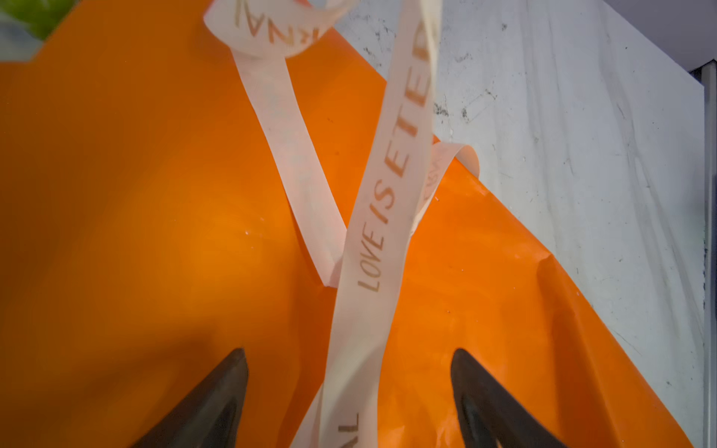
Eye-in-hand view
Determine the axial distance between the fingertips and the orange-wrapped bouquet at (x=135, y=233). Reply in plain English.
The axial distance from the jaws to the orange-wrapped bouquet at (x=135, y=233) is 27 mm.
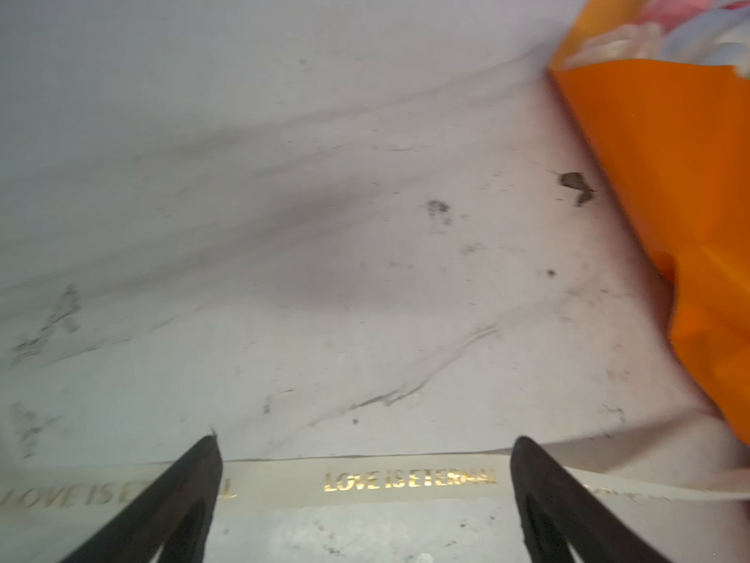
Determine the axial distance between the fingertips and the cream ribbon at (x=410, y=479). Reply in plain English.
The axial distance from the jaws to the cream ribbon at (x=410, y=479) is 68 mm.
